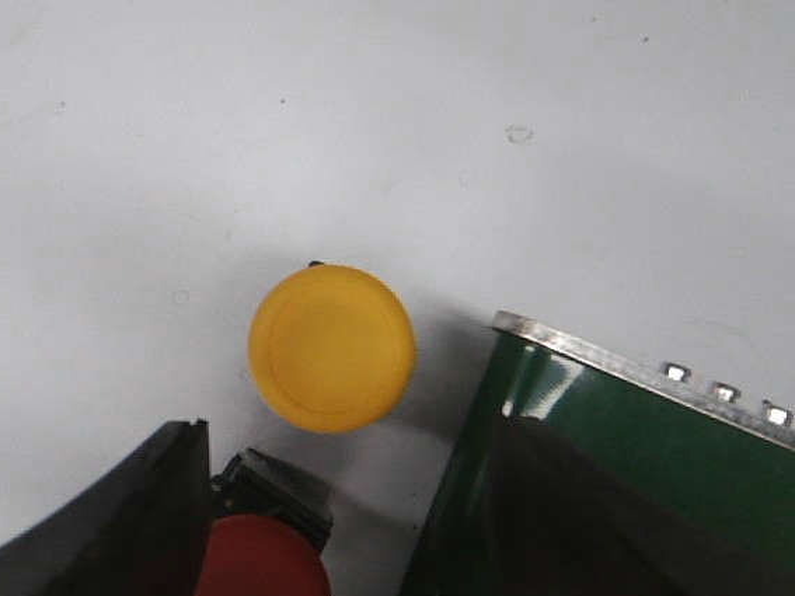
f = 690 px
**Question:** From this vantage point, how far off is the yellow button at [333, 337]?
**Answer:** 15.6 cm.

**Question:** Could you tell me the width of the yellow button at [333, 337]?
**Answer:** 3.8 cm.

